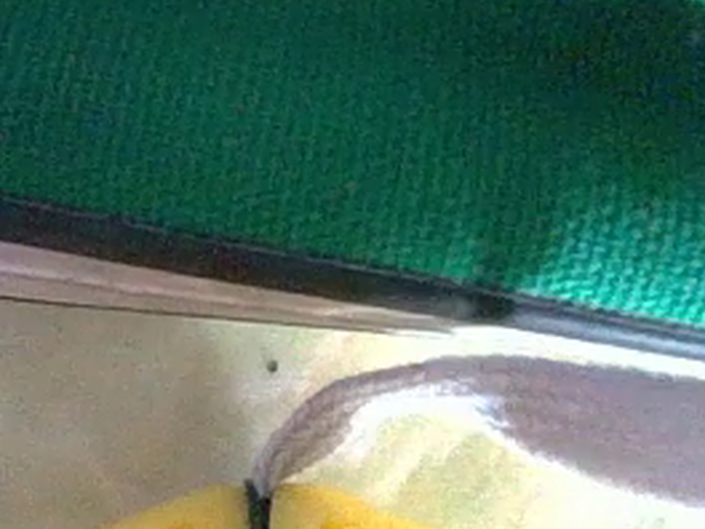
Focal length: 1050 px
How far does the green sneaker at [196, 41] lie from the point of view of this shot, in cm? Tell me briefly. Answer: Depth: 6.4 centimeters.
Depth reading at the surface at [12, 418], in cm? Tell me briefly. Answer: 9.5 centimeters from the camera.
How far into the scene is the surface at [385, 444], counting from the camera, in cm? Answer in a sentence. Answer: The camera is 9.9 centimeters from the surface at [385, 444].
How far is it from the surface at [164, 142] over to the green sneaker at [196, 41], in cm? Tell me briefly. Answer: Straight line: 0.7 centimeters.
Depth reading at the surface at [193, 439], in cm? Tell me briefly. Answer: Roughly 9.7 centimeters.
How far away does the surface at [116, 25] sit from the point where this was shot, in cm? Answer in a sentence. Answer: The camera is 6.3 centimeters from the surface at [116, 25].
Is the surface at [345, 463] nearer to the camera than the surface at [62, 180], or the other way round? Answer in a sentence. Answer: It looks like the surface at [62, 180] is nearer.
